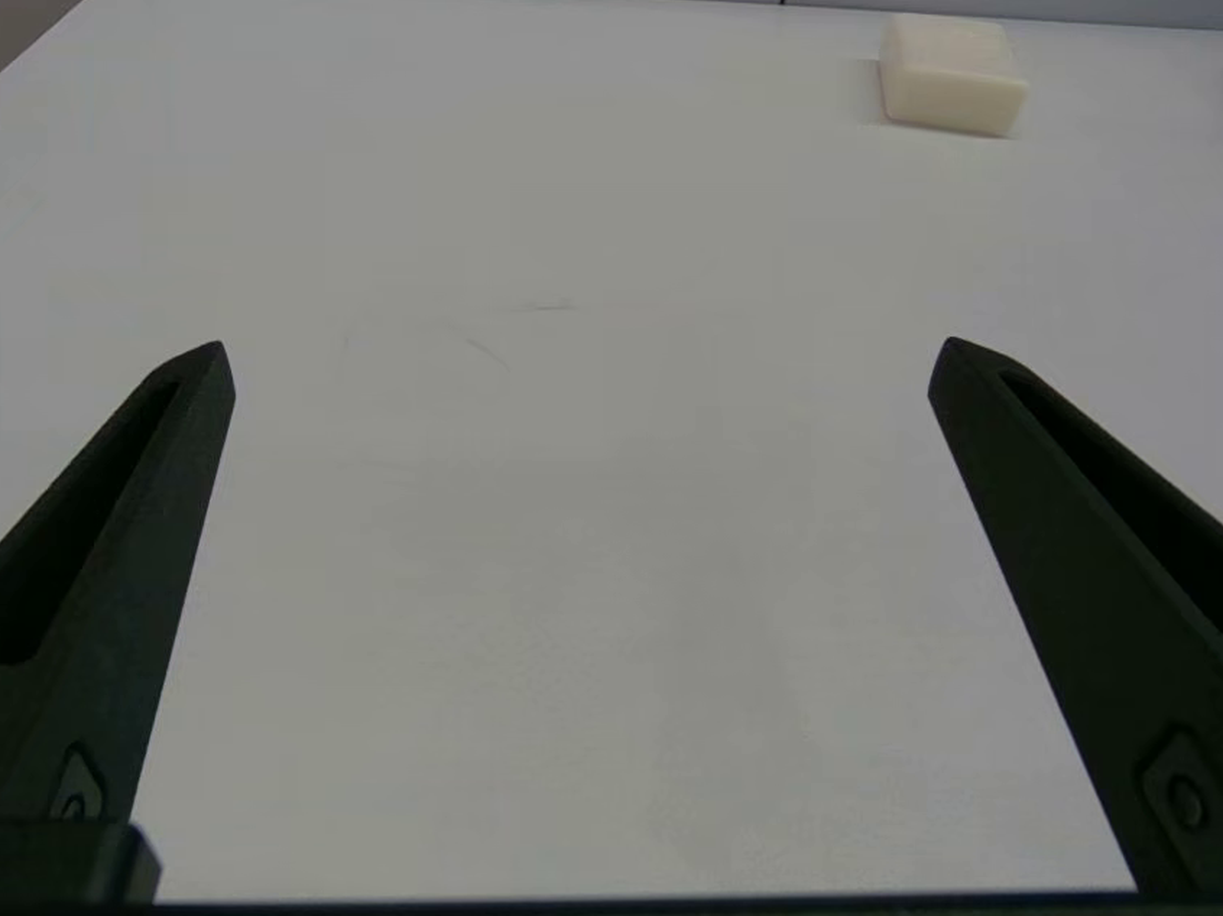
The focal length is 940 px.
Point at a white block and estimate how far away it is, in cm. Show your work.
Position in the image: (956, 87)
Opposite edges: (880, 64), (1025, 82)
Span in pixels = √((1025 − 880)² + (82 − 64)²) = 146 px
True span ≈ 6.7 cm
Distance from the camera = focal length × true span / span in pixels = 940 × 6.7 / 146 = 43.1 cm
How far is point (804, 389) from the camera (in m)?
0.304
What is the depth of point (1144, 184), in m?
0.421
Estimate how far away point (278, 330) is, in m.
0.318
